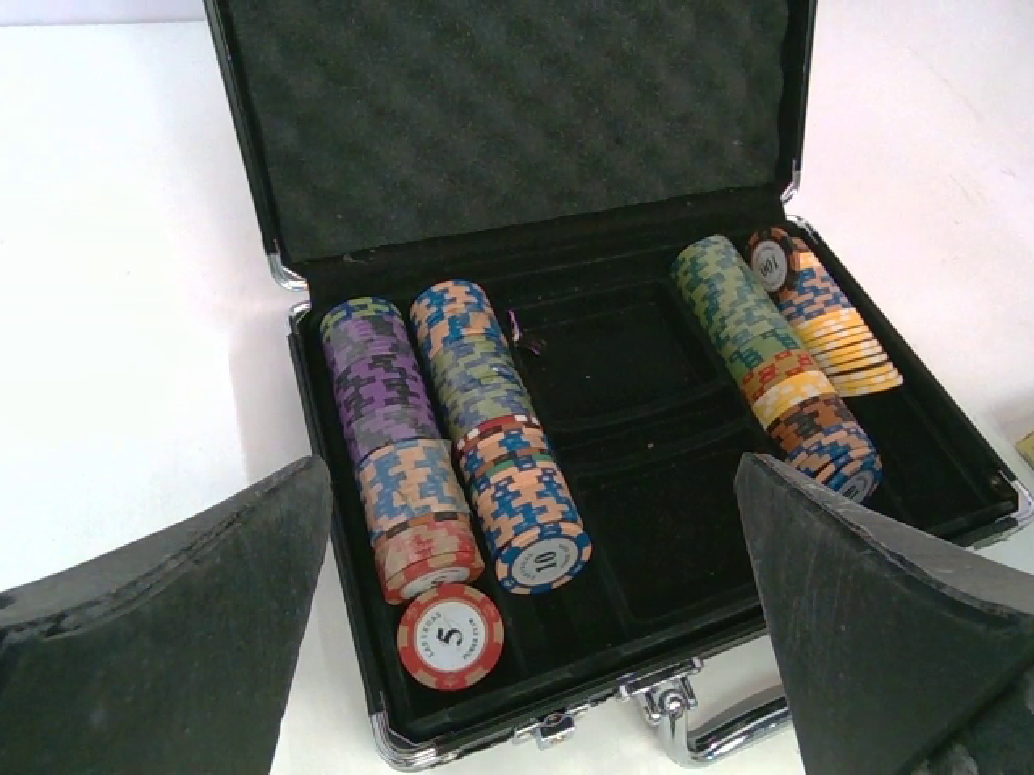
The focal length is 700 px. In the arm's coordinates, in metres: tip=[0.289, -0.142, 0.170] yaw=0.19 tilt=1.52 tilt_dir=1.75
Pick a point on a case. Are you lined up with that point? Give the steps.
Case: pixel (511, 144)
Going straight down, the gripper lands at: (491, 655)
Offset right in the image ~ -0.002 m
Offset up in the image ~ 0.234 m
Image right, in the arm's axes = (cos(yaw), sin(yaw)) = (cos(0.19), sin(0.19)) = (0.982, 0.189)
Image up, in the arm's axes = (-sin(yaw), cos(yaw)) = (-0.189, 0.982)
Move = offset right * image right + offset up * image up = -0.002 * (0.982, 0.189) + 0.234 * (-0.189, 0.982) = (-0.046, 0.229) m
New position = tip + move = (0.289, -0.142) + (-0.046, 0.229) = (0.243, 0.087) m
Distance to move = sqrt((-0.046)**2 + 0.229**2) = 0.234 m
Lined up (within 0.02 m)? 0.234 >= 0.02, so no
